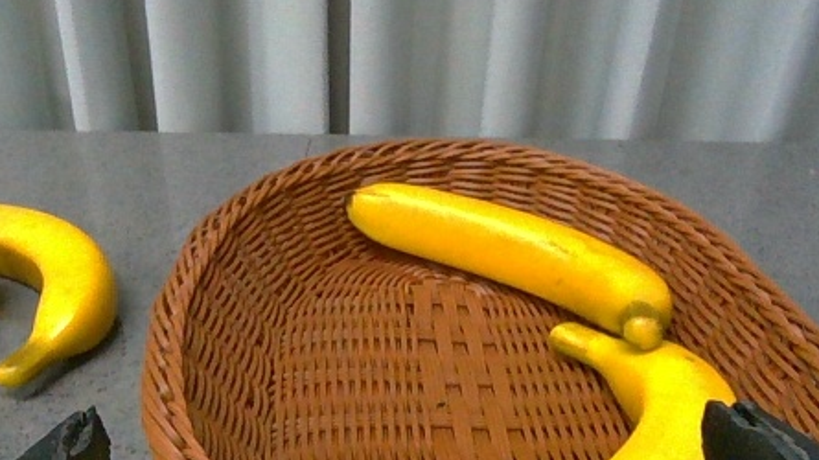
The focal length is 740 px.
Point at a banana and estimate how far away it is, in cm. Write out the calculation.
Position in the image: (516, 247)
Edge pixels: (360, 188), (670, 314)
Size in the image = √((670 − 360)² + (314 − 188)²) = 335 px
Real size ≈ 17.5 cm
Distance = focal length × real size / size in the image = 740 × 17.5 / 335 = 38.7 cm
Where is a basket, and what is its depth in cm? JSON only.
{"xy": [361, 407], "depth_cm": 32.5}
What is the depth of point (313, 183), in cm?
41.5
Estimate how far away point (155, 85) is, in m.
0.64
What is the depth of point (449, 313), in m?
0.39
